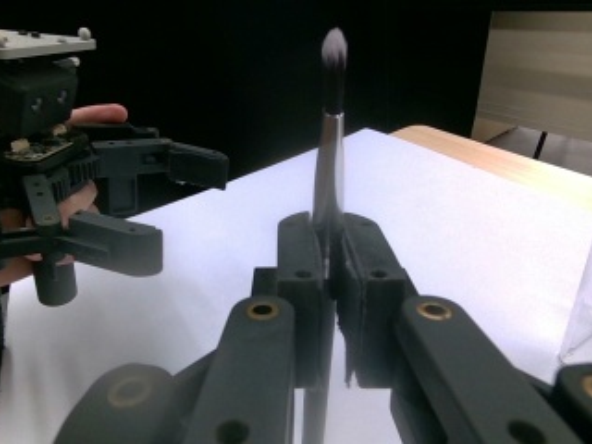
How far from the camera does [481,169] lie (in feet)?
1.655

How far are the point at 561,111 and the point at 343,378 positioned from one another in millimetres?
1506

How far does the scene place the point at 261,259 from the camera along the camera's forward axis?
38.0 centimetres

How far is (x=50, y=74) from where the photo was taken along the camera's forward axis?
203 millimetres

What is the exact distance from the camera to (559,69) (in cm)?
133.4

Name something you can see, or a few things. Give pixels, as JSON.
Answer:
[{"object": "brush", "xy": [332, 139]}]

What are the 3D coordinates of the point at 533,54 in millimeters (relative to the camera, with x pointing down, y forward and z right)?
(-576, 1382, 817)

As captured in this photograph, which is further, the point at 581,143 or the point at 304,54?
the point at 581,143

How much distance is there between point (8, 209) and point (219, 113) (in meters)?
0.780

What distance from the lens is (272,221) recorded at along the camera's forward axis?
43.5 centimetres

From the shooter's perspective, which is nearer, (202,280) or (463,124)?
(202,280)

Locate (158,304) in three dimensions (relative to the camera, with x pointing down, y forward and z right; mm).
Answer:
(72, 349, -120)

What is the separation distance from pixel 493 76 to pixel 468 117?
1.128 ft

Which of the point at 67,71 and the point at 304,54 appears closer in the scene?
the point at 67,71

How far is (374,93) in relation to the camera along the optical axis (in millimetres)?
1170

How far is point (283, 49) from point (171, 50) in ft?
0.917

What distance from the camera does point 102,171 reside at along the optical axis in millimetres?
237

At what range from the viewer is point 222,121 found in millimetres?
947
